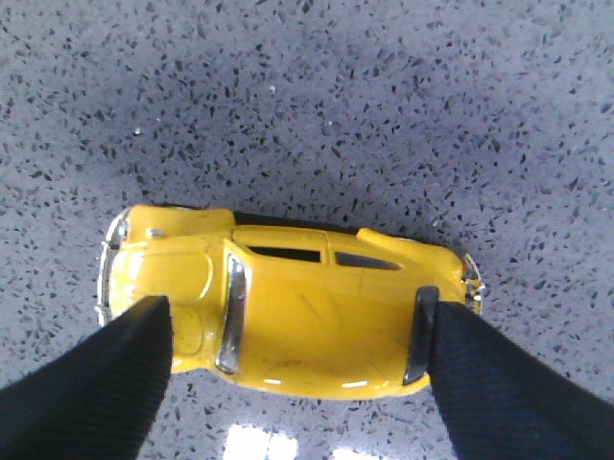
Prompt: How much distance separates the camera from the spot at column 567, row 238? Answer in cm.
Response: 15.1

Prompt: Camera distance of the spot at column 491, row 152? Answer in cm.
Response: 15.0

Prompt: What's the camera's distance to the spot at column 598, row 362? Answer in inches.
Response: 6.1

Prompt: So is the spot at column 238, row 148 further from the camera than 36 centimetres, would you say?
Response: Nope.

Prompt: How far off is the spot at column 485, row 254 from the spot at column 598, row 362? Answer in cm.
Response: 5.1

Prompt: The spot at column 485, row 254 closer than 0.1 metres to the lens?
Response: Nope.

